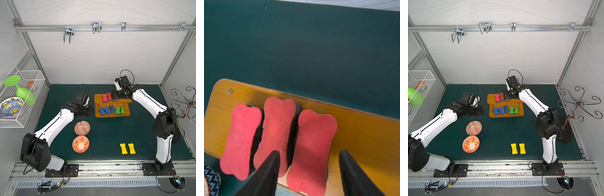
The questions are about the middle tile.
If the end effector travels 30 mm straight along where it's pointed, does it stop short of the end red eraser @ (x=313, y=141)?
Nope
